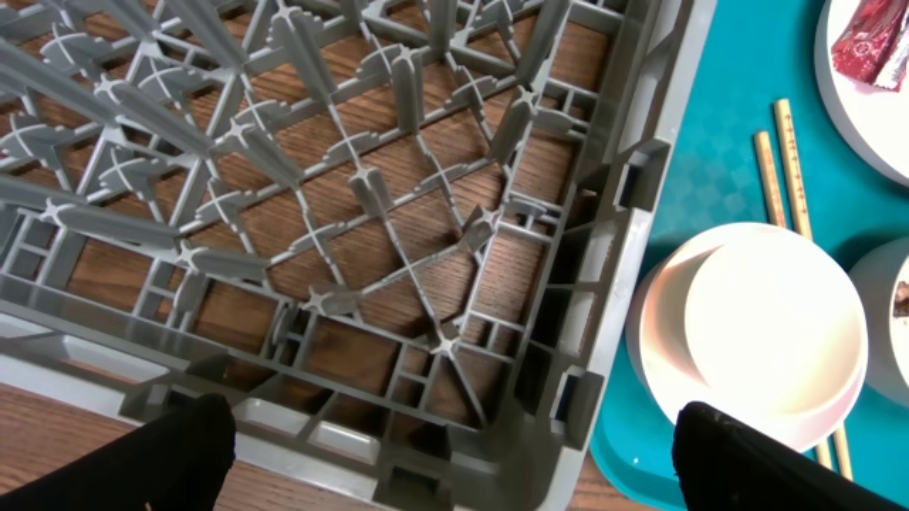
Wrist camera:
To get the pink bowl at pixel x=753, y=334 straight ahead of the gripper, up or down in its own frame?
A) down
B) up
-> A) down
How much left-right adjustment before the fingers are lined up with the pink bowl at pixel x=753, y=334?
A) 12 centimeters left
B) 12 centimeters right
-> B) 12 centimeters right
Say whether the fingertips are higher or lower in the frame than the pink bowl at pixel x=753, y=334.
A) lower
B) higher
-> A) lower
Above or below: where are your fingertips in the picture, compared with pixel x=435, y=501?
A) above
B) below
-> A) above
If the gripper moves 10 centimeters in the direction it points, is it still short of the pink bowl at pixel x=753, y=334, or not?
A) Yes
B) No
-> B) No
